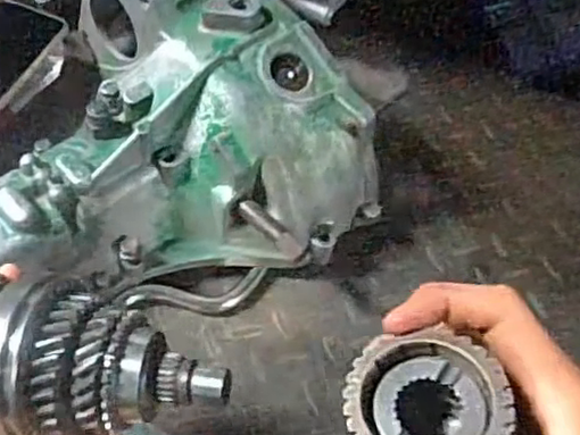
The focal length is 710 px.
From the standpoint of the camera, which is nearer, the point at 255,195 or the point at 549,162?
the point at 255,195

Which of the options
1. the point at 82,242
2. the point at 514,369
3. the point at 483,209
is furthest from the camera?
the point at 483,209

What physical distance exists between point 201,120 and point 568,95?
34.9 cm

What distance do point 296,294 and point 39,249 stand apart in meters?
0.200

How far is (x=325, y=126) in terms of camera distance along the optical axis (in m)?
0.527

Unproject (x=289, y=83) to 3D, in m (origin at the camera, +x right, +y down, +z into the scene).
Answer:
(-0.002, -0.096, 0.512)

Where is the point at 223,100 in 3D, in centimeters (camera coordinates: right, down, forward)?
(-4.8, -8.2, 49.4)

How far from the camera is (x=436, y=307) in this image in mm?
290

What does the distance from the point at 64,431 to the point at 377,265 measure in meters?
0.328

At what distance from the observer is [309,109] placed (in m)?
0.519

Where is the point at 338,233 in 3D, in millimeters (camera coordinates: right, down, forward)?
(33, 11, 555)

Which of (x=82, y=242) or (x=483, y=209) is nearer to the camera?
(x=82, y=242)

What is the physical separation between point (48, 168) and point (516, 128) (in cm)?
41.5

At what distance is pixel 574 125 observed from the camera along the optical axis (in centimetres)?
68.1

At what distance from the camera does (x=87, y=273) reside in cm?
49.3

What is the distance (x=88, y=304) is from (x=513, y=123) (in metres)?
0.468

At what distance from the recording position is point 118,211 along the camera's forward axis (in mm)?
496

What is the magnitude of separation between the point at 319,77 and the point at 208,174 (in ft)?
0.343

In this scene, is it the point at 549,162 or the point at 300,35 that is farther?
the point at 549,162

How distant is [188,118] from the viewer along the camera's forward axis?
50.4 centimetres

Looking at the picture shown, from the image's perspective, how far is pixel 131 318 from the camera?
0.322 m

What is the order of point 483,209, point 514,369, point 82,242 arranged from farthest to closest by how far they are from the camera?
point 483,209 → point 82,242 → point 514,369

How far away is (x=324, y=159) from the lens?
1.727 ft
